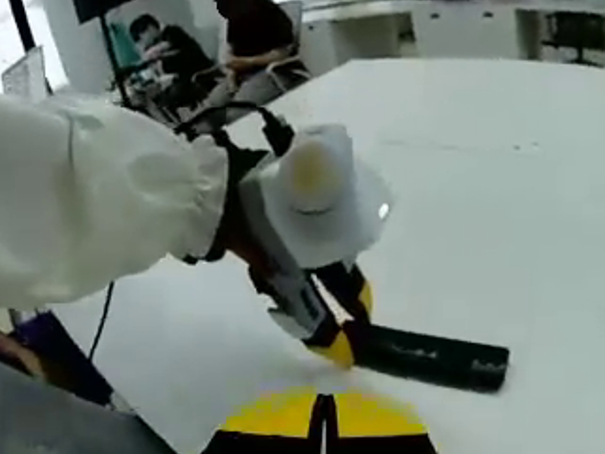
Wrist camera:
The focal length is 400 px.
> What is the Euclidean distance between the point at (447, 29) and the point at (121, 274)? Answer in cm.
274.6 cm
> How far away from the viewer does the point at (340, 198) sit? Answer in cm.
Around 20.2 cm.
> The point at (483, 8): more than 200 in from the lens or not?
no
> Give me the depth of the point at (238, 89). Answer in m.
It's 2.137 m away.
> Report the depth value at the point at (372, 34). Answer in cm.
Close to 310.6 cm.
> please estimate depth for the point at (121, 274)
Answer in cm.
Roughly 21.9 cm from the viewpoint.
